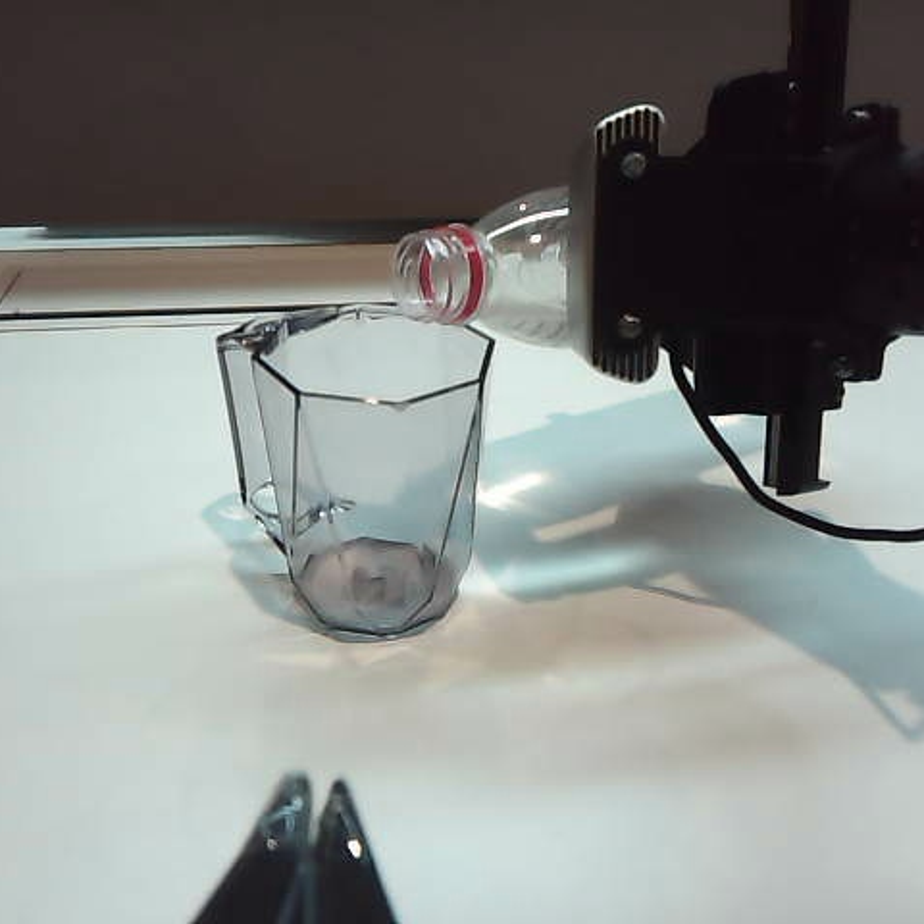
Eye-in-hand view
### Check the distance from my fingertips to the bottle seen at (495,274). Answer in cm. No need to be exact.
My estimate: 25 cm.

